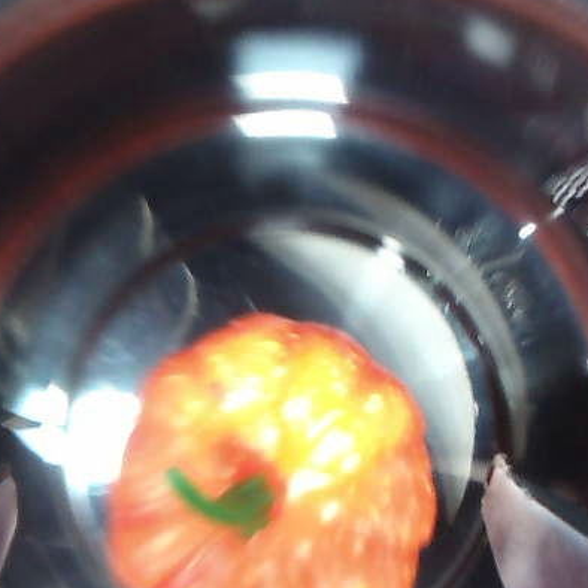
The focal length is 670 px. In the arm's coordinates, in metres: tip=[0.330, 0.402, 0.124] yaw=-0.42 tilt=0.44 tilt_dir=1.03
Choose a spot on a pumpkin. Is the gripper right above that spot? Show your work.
Pumpkin: at (278, 490)
Where the gripper would land: (250, 478)
Gap right in the image ~ 0.006 m
Gap up in the image ~ -0.003 m
Image right, in the arm's axes = (cos(yaw), sin(yaw)) = (cos(-0.42), sin(-0.42)) = (0.913, -0.408)
Image up, in the arm's axes = (-sin(yaw), cos(yaw)) = (0.408, 0.913)
Move = gap right * image right + gap up * image up = 0.006 * (0.913, -0.408) + (-0.003) * (0.408, 0.913) = (0.004, -0.005) m
New position = tip + move = (0.330, 0.402) + (0.004, -0.005) = (0.334, 0.397) m
Distance to move = sqrt(0.004**2 + (-0.005)**2) = 0.006 m
Lined up (within 0.02 m)? 0.006 < 0.02, so yes
